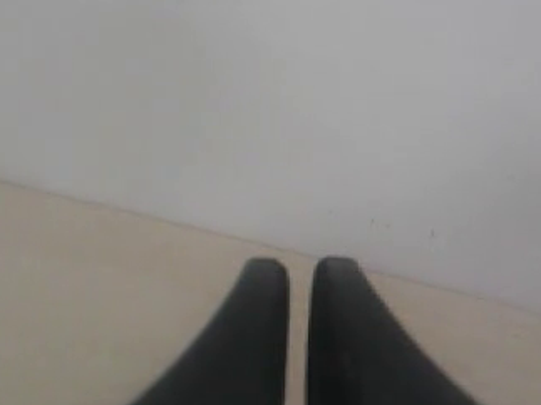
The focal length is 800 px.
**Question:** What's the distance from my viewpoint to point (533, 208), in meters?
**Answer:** Approximately 0.685 metres.

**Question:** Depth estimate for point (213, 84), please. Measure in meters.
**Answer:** About 0.663 metres.

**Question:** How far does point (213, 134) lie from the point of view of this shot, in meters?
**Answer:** Roughly 0.681 metres.

